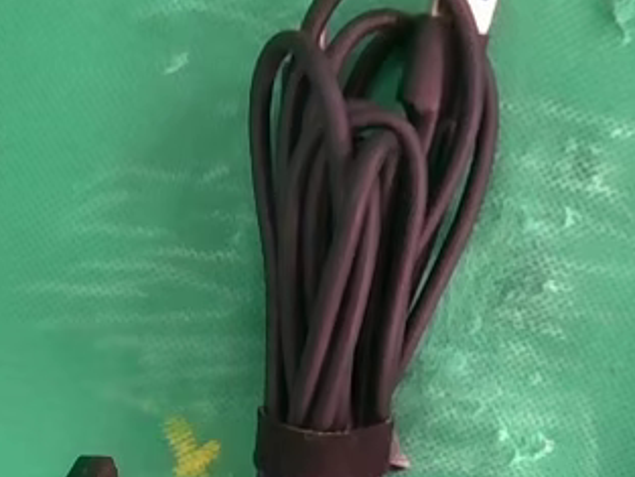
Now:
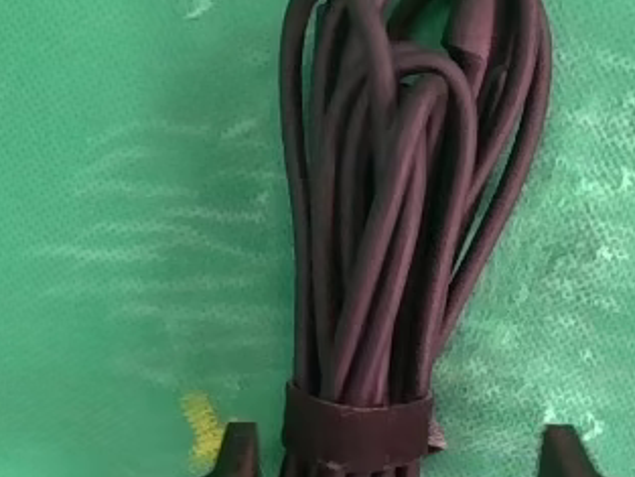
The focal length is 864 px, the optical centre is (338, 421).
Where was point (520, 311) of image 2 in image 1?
[474, 339]
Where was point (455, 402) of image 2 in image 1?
[416, 424]
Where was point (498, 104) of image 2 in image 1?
[449, 151]
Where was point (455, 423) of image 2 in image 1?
[416, 443]
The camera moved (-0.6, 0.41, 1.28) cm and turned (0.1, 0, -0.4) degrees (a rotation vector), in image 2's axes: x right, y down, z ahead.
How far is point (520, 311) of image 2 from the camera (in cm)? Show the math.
In image 1: (474, 339)
Lens distortion: small
Corrected for the turn = (474, 339) rotated by (-0.1, 0, 0.4) degrees = (475, 341)
Disparity in x = 475 − 520 = -45 px
Pixels from centre = 475 − 338 = 137 px
Depth = (focal length × move right − pixels from centre × move ahead) / disparity = (864 × (-0.6) − 137 × 1.28) / (-45) = (-518.4 − 175.36) / (-45) = -693.76 / (-45) = 15.4 cm
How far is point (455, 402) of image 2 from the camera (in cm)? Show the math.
In image 1: (416, 424)
Lens distortion: small
Corrected for the turn = (416, 424) rotated by (-0.1, 0, 0.4) degrees = (416, 426)
Disparity in x = 416 − 455 = -39 px
Pixels from centre = 416 − 338 = 78 px
Depth = (focal length × move right − pixels from centre × move ahead) / disparity = (864 × (-0.6) − 78 × 1.28) / (-39) = (-518.4 − 99.84) / (-39) = -618.24 / (-39) = 15.9 cm
